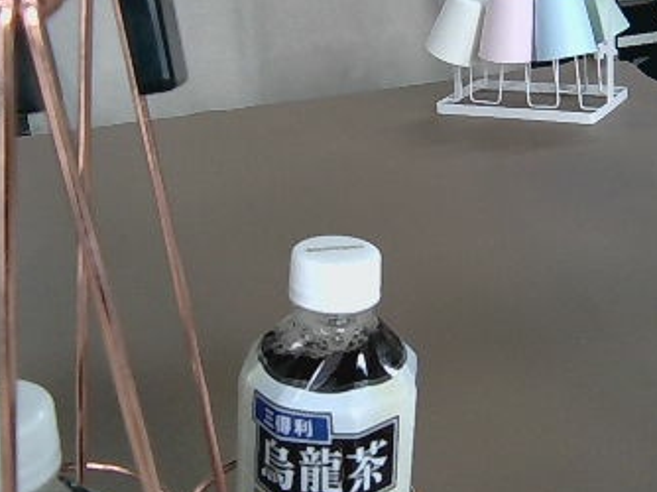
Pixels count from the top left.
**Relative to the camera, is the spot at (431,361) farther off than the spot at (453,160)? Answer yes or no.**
no

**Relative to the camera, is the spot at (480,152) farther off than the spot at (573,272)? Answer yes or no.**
yes

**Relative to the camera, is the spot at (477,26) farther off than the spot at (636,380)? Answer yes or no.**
yes

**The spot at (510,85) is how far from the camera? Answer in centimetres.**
It's 128.7 cm away.

